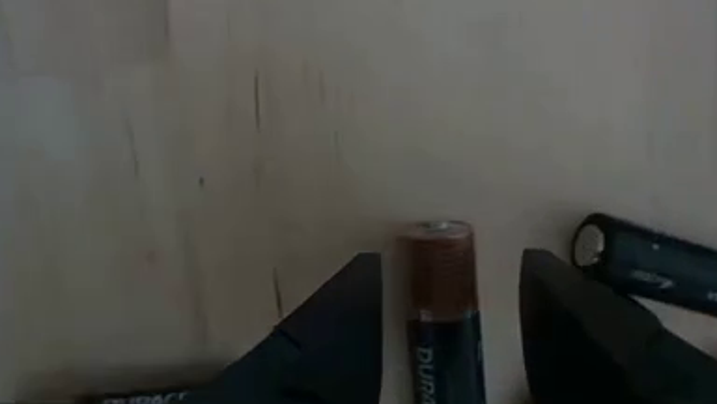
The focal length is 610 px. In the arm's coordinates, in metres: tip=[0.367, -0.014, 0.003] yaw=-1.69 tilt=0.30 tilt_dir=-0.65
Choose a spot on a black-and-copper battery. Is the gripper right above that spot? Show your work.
Black-and-copper battery: pixel (443, 375)
Going straight down, the gripper lands at: (435, 275)
Error right in the picture ≈ 0.001 m
Error up in the picture ≈ -0.018 m
Picture right, in the arm's axes = (cos(yaw), sin(yaw)) = (cos(-1.69), sin(-1.69)) = (-0.119, -0.993)
Picture up, in the arm's axes = (-sin(yaw), cos(yaw)) = (0.993, -0.119)
Move = error right * picture right + error up * picture up = 0.001 * (-0.119, -0.993) + (-0.018) * (0.993, -0.119) = (-0.018, 0.001) m
Goal = tip + move = (0.367, -0.014) + (-0.018, 0.001) = (0.349, -0.013) m
Distance to move = sqrt((-0.018)^2 + 0.001^2) = 0.018 m
Lined up (within 0.02 m)? 0.018 < 0.02, so yes
